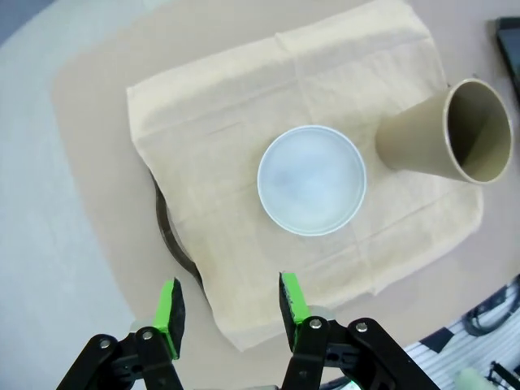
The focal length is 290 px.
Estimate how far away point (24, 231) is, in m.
0.374
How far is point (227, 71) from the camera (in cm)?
33.1
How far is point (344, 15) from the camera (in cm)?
32.6
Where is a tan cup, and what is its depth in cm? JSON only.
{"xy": [453, 136], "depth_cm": 26.3}
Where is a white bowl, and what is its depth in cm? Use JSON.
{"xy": [311, 182], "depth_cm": 33.1}
